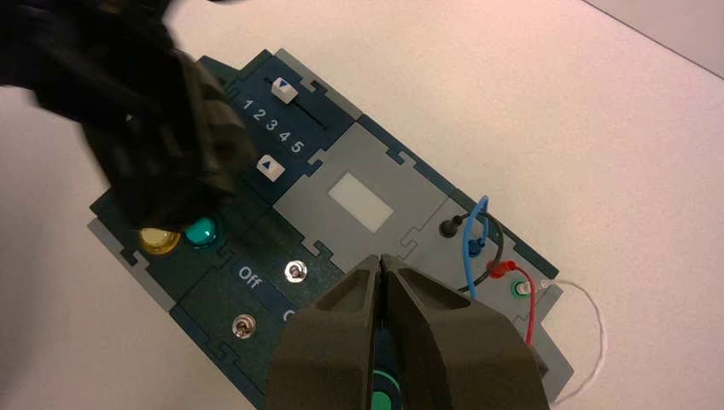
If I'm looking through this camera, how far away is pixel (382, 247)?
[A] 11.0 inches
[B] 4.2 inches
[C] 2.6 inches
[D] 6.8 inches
A

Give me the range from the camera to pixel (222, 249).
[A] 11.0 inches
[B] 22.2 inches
A

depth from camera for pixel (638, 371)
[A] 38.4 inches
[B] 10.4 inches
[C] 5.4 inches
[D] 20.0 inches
B

